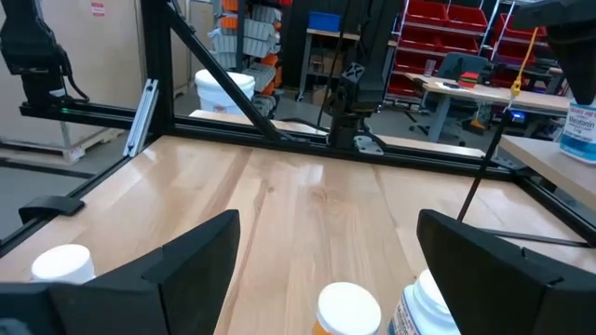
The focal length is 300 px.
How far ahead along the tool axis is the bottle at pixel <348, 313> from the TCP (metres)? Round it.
0.06 m
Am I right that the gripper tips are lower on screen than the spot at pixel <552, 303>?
No
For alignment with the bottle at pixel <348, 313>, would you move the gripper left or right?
Right
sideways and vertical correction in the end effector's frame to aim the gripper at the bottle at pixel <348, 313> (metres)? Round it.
0.02 m right and 0.11 m down
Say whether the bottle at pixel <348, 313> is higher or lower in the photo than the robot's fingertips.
Lower
